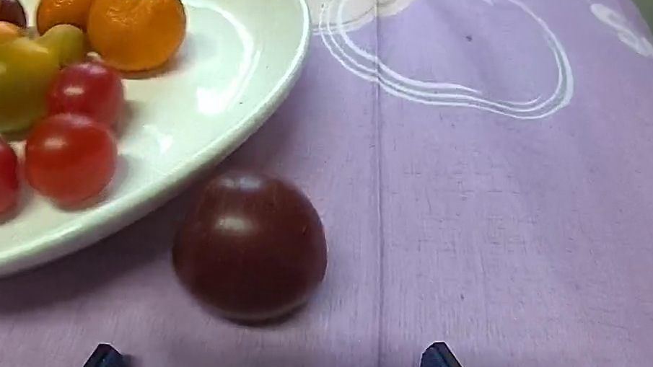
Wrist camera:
1. width of the dark purple plum, in inches? Digits only.
1.5
2. Given the plate and the dark purple plum, return the one closer to the camera.
dark purple plum
3. Measure the dark purple plum @ (x=250, y=246) to the plate @ (x=250, y=44), straight line. (Unit: inches) Digits only.
4.7
